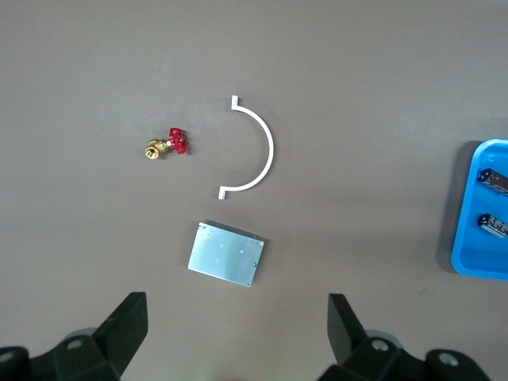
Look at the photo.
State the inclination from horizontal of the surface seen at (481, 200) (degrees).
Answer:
2
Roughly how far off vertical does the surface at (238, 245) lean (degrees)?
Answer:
90
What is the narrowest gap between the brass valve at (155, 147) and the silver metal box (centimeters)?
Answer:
15.0
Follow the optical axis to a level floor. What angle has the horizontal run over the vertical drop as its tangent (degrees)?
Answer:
8
